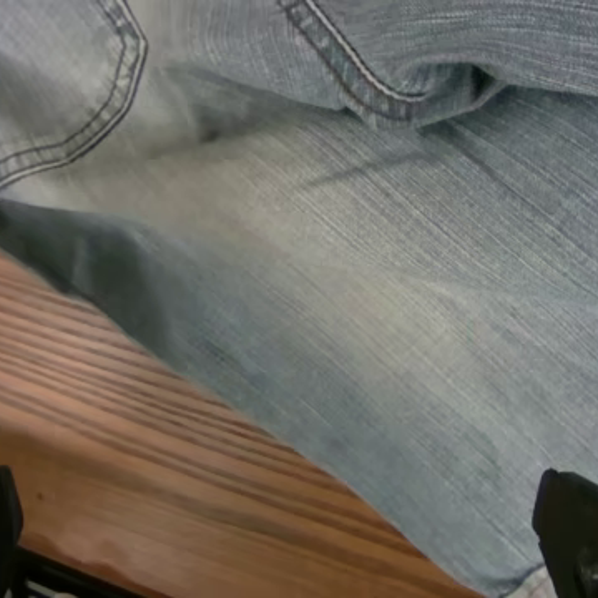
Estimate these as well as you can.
- L/R of the jeans @ x=421, y=210 w.r.t. gripper: right
- gripper advance to level with the jeans @ x=421, y=210 (cm): 13.7
- the jeans @ x=421, y=210 vertical alignment error from the gripper's centerline, hand camera (cm; count down as positive): -1.4
